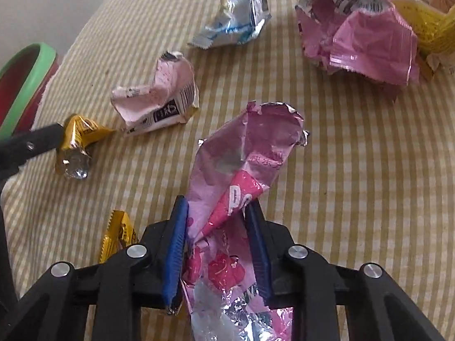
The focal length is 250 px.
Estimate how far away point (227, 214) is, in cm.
10.5
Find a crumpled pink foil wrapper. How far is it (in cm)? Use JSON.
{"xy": [248, 149], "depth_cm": 11.7}
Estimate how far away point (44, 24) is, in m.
0.443
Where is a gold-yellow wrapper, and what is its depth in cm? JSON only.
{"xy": [79, 145], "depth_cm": 18.5}
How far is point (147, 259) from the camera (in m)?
0.075
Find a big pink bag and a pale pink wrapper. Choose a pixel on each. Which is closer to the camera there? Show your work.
Big pink bag: pixel (359, 34), depth ≈ 12.2 cm
Pale pink wrapper: pixel (157, 96), depth ≈ 17.6 cm
Depths: 12.2 < 17.6
Answer: big pink bag
